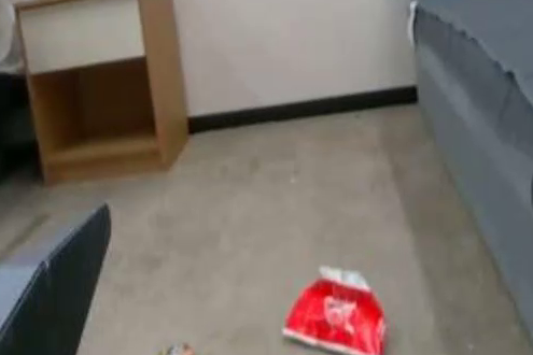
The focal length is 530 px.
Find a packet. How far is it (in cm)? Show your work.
Position in the image: (338, 317)
Edges: (297, 297), (386, 327)
Span in pixels = sqrt((386 - 297)^2 + (327 - 297)^2) = 94 px
True span: about 15.0 cm
Distance = focal length * true span / span in pixels = 530 * 15.0 / 94 = 84.6 cm
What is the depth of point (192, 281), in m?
1.05
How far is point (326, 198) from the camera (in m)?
1.30
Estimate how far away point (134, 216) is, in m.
1.37
